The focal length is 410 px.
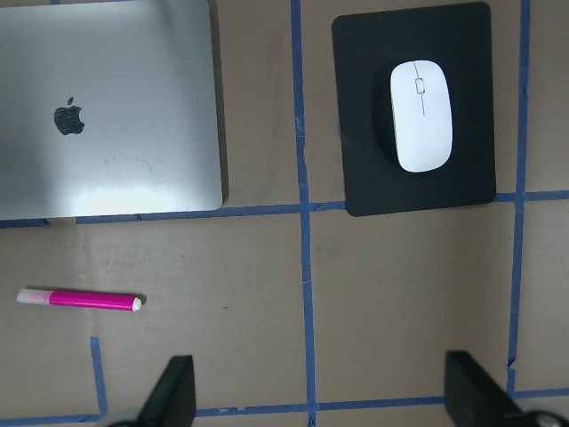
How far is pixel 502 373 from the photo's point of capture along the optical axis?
19.28 inches

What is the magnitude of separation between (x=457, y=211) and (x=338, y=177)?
139mm

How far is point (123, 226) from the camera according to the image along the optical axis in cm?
45.4

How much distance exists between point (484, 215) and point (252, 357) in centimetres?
30.9

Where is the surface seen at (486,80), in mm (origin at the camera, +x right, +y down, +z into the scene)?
(210, -139, 437)

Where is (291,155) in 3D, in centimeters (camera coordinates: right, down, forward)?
(0.1, -6.0, 44.5)

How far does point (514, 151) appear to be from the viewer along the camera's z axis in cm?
44.9

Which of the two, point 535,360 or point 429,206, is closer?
point 429,206

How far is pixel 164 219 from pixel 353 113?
236 millimetres

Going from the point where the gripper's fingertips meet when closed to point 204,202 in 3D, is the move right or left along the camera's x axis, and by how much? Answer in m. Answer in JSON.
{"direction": "left", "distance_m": 0.104}

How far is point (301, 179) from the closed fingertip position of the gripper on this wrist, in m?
0.30

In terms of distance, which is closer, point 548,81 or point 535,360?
point 548,81

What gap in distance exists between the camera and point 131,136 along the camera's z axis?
0.43 meters

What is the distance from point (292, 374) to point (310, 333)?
5.7cm

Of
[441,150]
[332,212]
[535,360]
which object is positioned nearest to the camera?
[441,150]

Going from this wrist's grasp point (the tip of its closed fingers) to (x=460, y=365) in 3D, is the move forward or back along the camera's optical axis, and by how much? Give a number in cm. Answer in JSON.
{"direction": "back", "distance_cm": 2.6}

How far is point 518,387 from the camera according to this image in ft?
1.62

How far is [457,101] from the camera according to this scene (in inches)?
17.32

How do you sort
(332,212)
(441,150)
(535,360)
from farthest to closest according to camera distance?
(535,360) → (332,212) → (441,150)

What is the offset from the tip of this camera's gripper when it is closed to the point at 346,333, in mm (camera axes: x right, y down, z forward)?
(55, 82, 318)

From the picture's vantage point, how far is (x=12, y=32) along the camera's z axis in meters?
0.42

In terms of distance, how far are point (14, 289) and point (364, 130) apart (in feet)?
1.41

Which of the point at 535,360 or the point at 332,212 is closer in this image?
the point at 332,212

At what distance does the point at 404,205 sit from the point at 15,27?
1.467ft

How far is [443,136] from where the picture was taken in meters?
0.42

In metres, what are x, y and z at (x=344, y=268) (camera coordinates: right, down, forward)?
(0.062, 0.065, 0.466)

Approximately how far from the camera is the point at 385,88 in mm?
436
